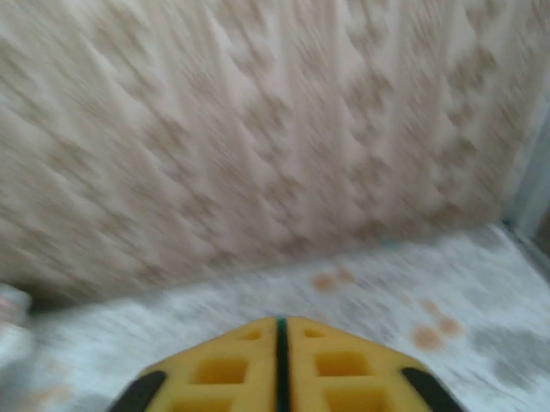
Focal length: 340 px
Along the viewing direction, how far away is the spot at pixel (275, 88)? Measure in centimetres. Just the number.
43.2
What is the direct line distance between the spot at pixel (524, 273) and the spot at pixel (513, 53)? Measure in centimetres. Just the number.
33.9
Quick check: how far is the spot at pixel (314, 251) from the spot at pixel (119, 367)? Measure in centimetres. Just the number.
38.9
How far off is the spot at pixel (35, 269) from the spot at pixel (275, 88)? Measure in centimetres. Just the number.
54.0
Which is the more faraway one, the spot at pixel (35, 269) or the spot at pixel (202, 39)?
spot at pixel (35, 269)
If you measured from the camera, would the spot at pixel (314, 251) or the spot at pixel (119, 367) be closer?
spot at pixel (119, 367)
